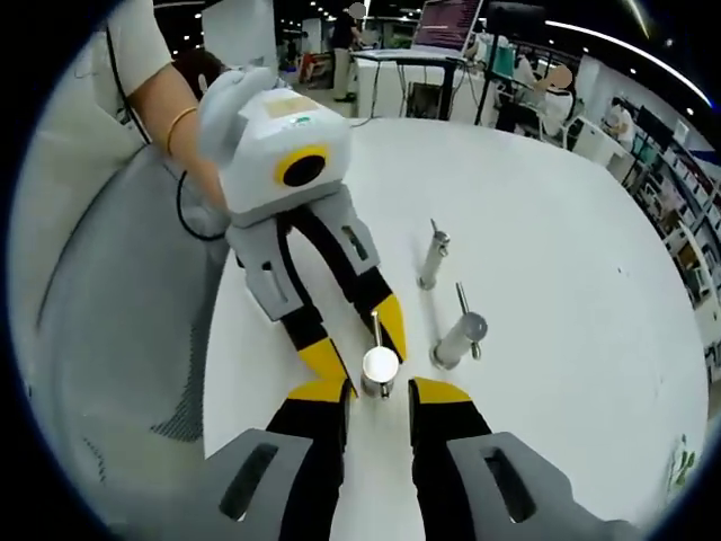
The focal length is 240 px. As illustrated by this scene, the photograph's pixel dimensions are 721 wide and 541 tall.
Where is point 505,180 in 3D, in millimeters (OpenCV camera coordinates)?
(229, -163, 345)

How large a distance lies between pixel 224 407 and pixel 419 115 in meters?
2.605

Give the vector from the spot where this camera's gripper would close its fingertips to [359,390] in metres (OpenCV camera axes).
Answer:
(-0.014, 0.027, 0.043)

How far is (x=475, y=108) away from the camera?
1.504m

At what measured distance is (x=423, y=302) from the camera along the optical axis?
0.214 meters

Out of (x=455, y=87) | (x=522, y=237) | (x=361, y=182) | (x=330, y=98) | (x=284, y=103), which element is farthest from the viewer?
(x=330, y=98)

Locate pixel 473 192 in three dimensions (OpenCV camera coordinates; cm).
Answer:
(14.9, -12.3, 31.6)

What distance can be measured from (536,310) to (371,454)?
0.688 ft

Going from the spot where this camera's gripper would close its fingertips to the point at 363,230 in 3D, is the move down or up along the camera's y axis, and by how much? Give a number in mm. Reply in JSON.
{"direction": "up", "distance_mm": 92}

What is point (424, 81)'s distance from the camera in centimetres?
139.5

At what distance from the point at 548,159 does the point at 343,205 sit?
2.002ft

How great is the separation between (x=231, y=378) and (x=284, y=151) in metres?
0.183

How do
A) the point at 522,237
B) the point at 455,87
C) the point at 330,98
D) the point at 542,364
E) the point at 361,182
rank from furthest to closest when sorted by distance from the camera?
the point at 330,98 > the point at 455,87 > the point at 361,182 > the point at 522,237 > the point at 542,364

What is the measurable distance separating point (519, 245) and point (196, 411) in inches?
19.15

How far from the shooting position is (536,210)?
30.5 cm

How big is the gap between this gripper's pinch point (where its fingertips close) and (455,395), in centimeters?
5.7

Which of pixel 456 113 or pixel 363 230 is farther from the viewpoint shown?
pixel 456 113

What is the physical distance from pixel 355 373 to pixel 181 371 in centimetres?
23.3

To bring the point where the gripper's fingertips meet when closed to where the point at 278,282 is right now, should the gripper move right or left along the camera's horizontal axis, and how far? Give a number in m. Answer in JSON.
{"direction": "left", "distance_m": 0.059}

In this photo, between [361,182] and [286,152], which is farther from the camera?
[361,182]

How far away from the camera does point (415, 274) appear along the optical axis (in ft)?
0.757

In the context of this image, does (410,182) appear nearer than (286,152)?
No

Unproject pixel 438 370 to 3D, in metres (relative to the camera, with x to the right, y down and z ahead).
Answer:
(0.053, 0.077, 0.178)

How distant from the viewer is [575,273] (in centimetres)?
23.7

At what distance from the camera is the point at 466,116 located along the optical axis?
1594mm

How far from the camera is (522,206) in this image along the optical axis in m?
0.305

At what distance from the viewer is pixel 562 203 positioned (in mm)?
328
